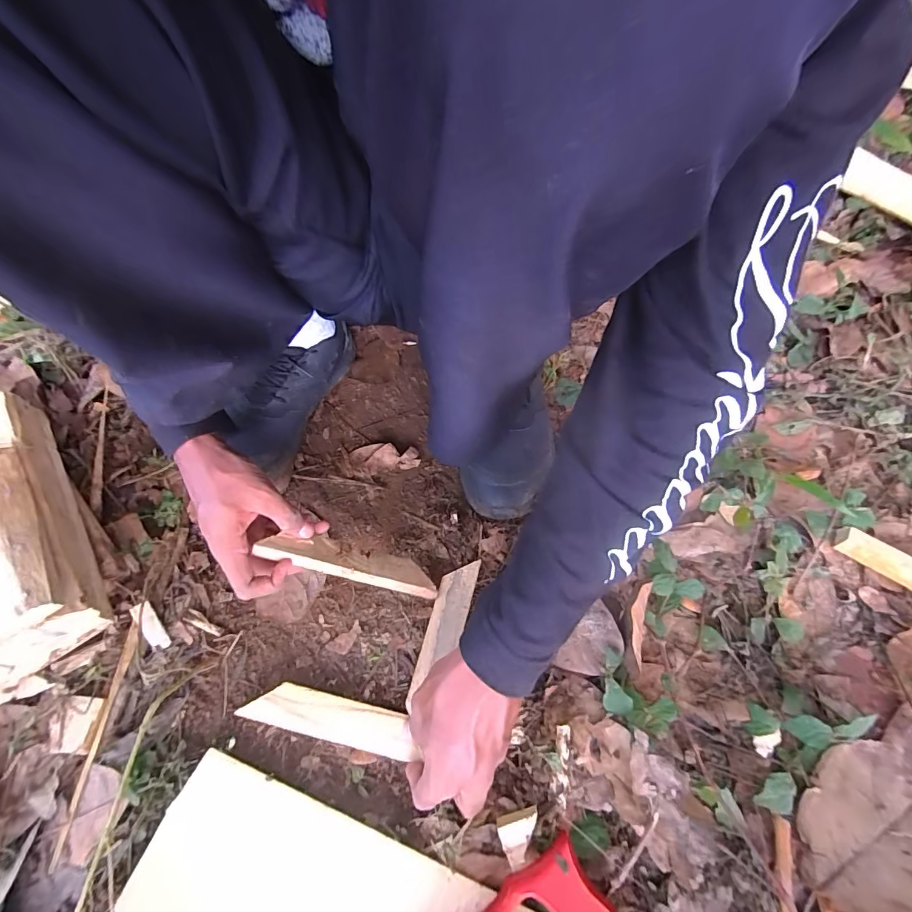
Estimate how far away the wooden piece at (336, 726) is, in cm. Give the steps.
Edge pixels: (239, 708), (416, 756)
Physical span ≈ 15.4 cm
Apparent span = √((416 − 239)² + (756 − 708)²) = 183 px
Focal length ≈ 420 px
Depth = focal length × physical span / apparent span = 420 × 15.4 / 183 = 35.3 cm
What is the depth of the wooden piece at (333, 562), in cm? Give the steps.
Edge pixels: (256, 542), (436, 588)
Physical span ≈ 17.1 cm
Apparent span = √((436 − 256)² + (588 − 542)²) = 186 px
Depth = focal length × physical span / apparent span = 420 × 17.1 / 186 = 38.6 cm
